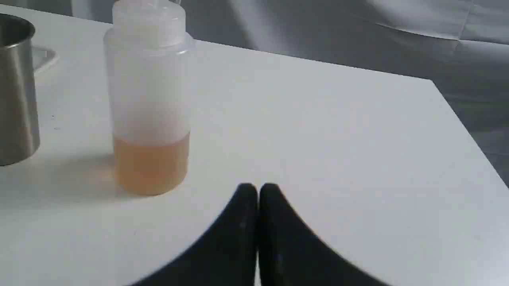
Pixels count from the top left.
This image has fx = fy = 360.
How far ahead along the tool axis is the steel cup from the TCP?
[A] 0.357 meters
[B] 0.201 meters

B

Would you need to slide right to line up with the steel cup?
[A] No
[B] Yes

A

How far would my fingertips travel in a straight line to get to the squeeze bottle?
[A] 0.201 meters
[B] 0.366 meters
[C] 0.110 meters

A

